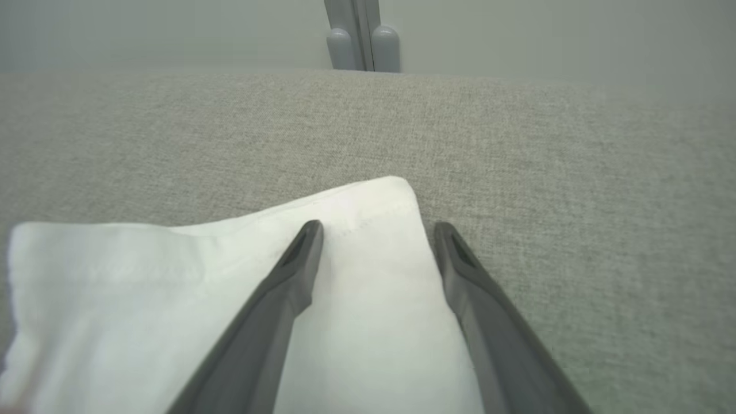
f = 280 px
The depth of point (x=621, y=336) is 9 centimeters.
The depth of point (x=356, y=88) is 18 centimeters.
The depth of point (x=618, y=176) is 12 centimeters.
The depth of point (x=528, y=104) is 15 centimeters.
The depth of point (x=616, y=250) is 10 centimeters.
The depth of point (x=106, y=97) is 21 centimeters.
